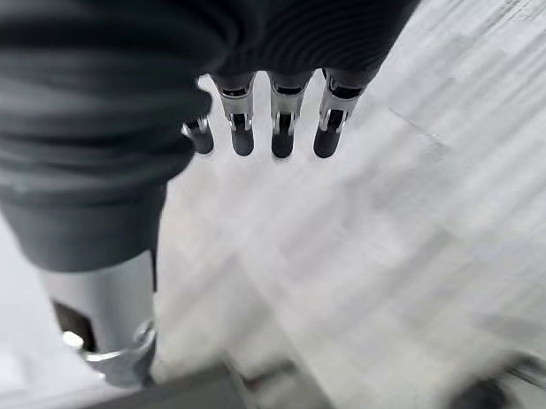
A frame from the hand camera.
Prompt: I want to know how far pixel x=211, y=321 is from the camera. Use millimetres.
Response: 805 millimeters

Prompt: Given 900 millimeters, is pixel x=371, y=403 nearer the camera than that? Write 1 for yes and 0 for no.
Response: 1

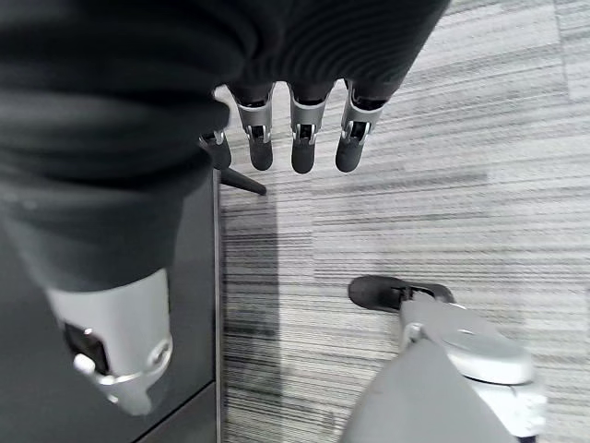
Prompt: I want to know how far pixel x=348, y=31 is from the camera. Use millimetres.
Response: 65 millimeters

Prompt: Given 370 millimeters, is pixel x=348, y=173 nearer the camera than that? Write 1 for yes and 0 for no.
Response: 0

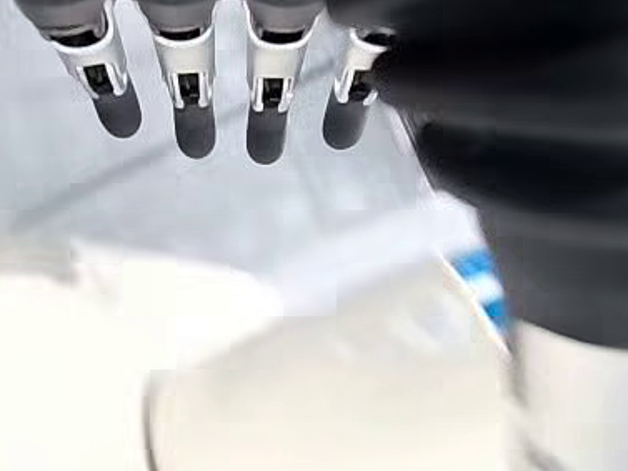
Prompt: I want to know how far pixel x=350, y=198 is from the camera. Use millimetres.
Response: 586 millimeters

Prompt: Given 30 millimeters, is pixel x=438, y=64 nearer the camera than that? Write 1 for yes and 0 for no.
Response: 0

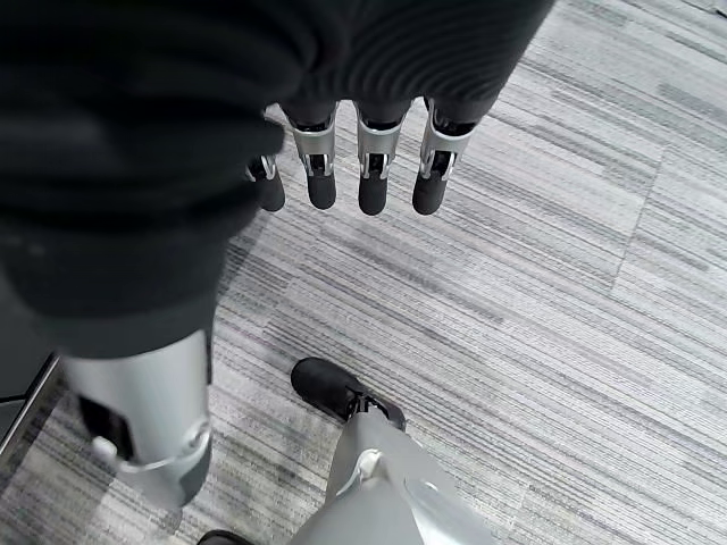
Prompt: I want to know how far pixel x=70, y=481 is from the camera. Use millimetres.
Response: 533 millimeters

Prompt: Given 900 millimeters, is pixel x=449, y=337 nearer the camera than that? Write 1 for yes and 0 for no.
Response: 1

